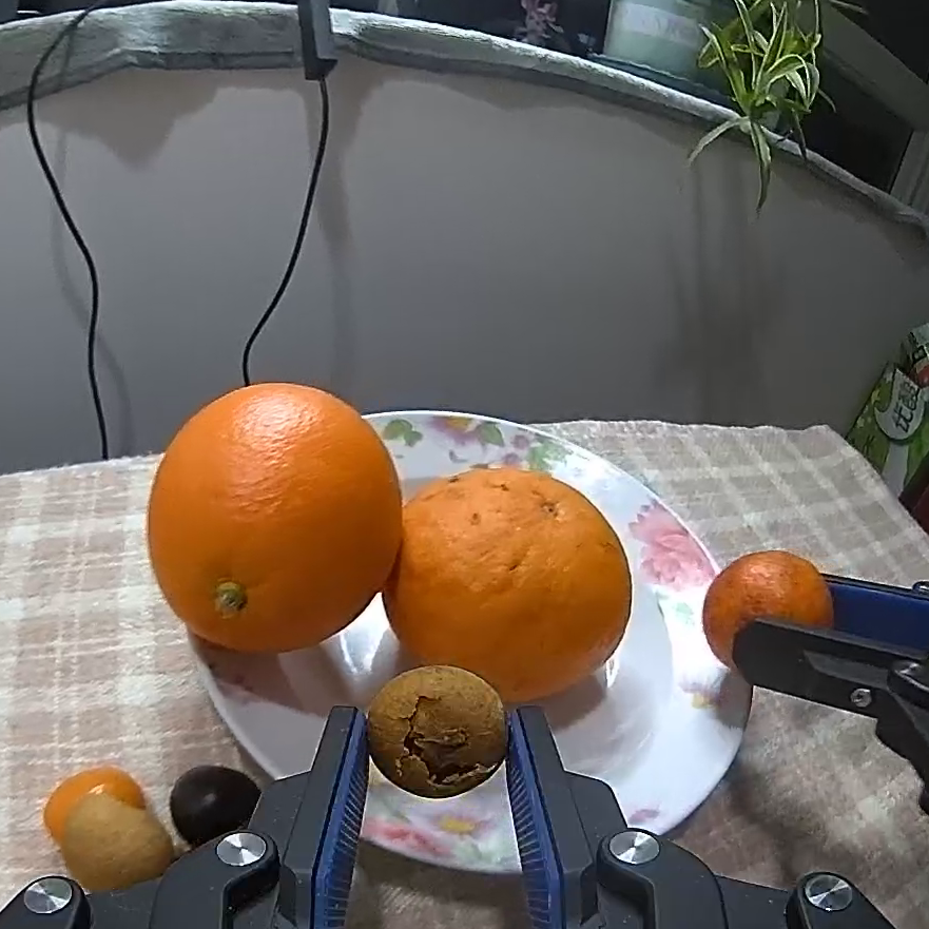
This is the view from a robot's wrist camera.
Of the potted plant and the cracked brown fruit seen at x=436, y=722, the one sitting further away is the potted plant.
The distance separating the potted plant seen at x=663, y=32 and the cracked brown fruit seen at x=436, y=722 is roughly 57 centimeters.
